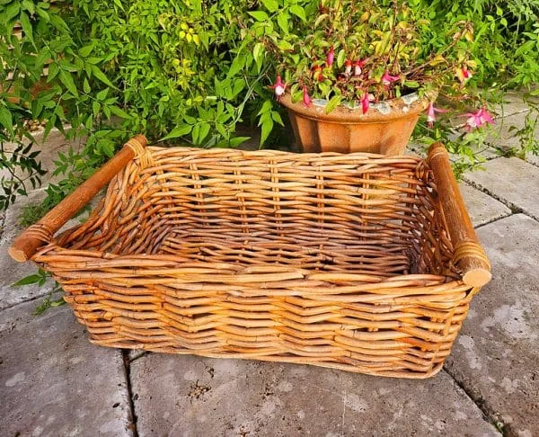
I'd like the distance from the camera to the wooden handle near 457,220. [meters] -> About 0.930 metres.
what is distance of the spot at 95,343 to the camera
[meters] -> About 1.057 metres.
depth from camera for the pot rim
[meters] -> About 1.210 metres.
